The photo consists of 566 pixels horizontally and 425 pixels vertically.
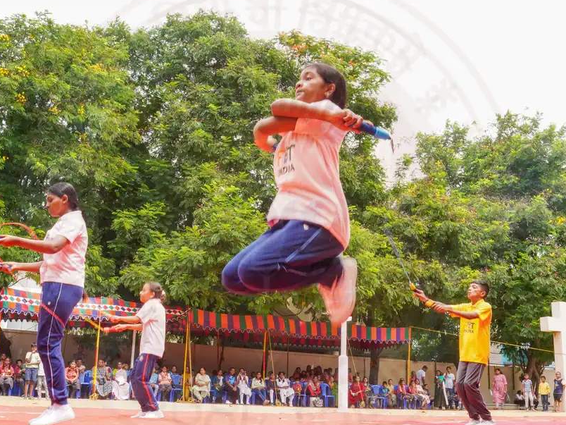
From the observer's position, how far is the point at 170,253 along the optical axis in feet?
50.2

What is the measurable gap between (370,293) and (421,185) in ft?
16.0

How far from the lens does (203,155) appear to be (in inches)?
678

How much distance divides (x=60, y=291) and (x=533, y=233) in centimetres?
2143

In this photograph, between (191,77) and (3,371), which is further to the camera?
(191,77)

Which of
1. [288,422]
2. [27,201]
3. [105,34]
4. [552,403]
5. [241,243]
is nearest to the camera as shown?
[288,422]

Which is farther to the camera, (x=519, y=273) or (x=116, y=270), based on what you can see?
(x=519, y=273)

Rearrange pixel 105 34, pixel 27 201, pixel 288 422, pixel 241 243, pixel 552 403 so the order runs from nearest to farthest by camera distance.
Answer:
pixel 288 422
pixel 241 243
pixel 27 201
pixel 105 34
pixel 552 403

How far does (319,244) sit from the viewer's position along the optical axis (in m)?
3.26

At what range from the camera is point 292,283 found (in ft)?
10.8

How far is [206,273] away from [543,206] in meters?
13.7

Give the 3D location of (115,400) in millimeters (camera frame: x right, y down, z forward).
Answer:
(-3531, 3951, 14064)

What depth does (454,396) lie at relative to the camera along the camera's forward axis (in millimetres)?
21815

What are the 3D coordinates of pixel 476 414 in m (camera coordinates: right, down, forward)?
(2.28, 2.37, 7.96)

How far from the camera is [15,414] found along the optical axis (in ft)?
23.0

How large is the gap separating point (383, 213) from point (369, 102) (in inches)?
109

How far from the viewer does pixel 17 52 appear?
16.9m

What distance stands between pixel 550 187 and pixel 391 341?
11.4 meters

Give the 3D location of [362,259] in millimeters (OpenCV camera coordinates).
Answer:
(1626, 970, 13889)

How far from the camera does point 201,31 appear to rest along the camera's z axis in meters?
18.8

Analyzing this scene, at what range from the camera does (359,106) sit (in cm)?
1645

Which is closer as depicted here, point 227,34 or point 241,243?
point 241,243

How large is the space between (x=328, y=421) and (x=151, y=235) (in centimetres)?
983
